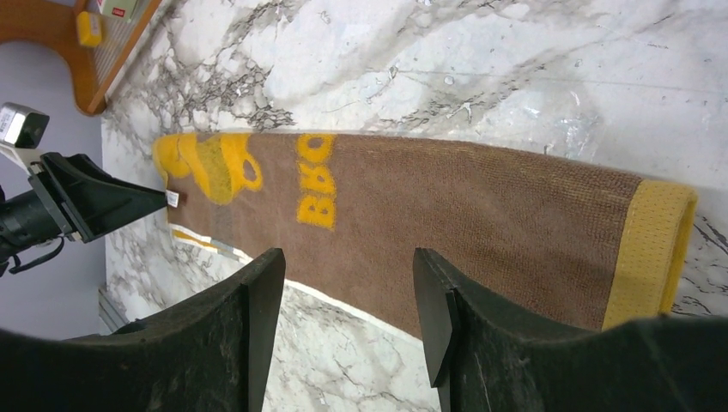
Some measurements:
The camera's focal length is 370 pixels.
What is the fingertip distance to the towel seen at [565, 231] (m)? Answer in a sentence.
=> The distance separating the towel seen at [565, 231] from the fingertips is 0.097m.
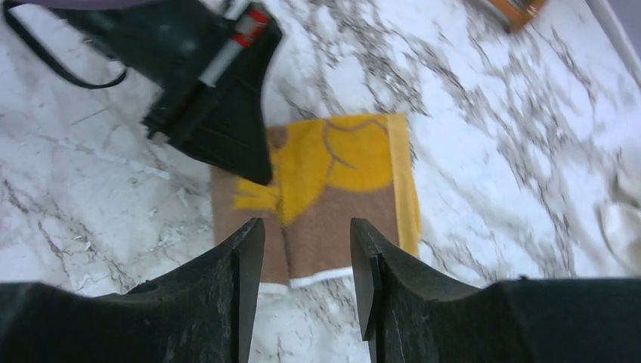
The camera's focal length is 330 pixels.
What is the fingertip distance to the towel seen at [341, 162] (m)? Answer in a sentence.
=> The distance separating the towel seen at [341, 162] from the fingertips is 0.140m.
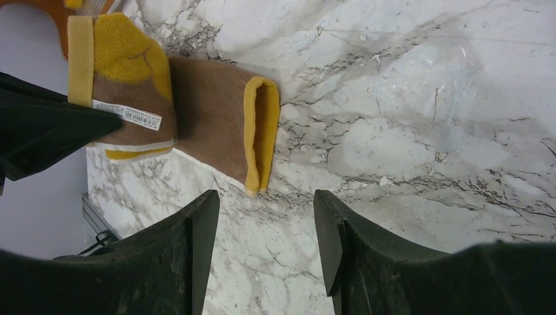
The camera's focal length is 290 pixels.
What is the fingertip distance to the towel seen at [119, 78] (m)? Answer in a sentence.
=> The distance separating the towel seen at [119, 78] from the fingertips is 0.176m.
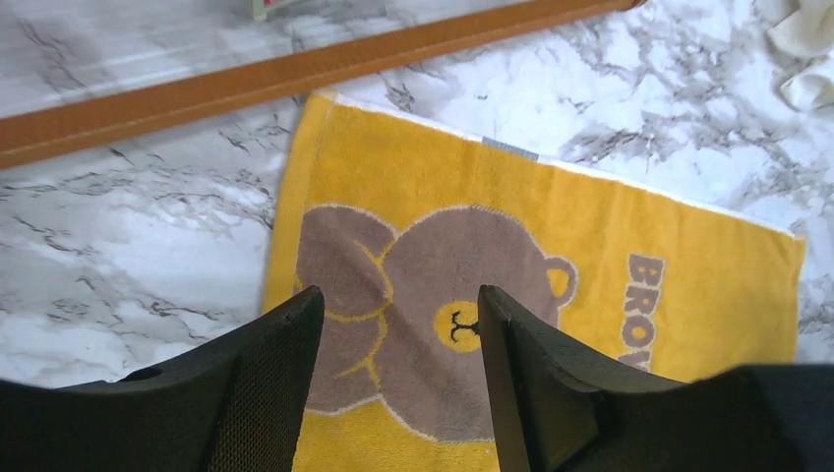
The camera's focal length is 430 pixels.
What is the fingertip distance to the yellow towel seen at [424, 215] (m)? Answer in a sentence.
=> The distance separating the yellow towel seen at [424, 215] from the fingertips is 0.126m.
